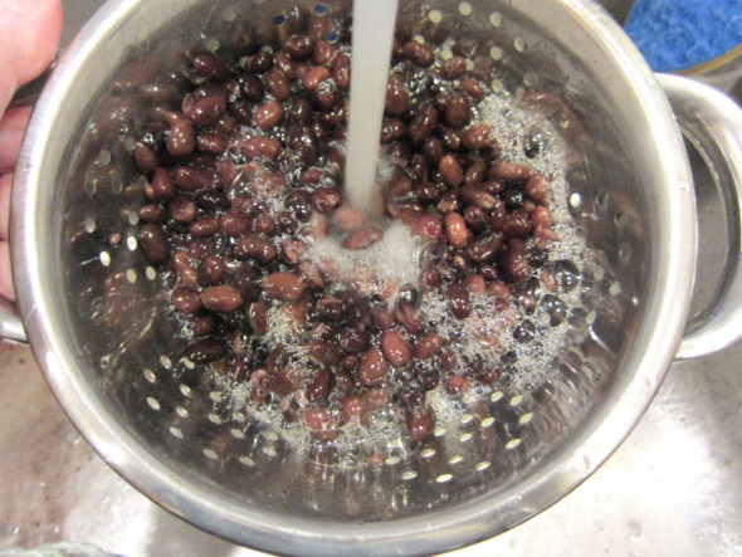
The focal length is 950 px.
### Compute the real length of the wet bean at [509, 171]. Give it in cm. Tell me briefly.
1.3 centimetres or so.

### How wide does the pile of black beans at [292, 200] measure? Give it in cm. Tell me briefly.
Just about 12.9 centimetres.

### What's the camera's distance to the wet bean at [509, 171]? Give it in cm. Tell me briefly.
27.5 centimetres or so.

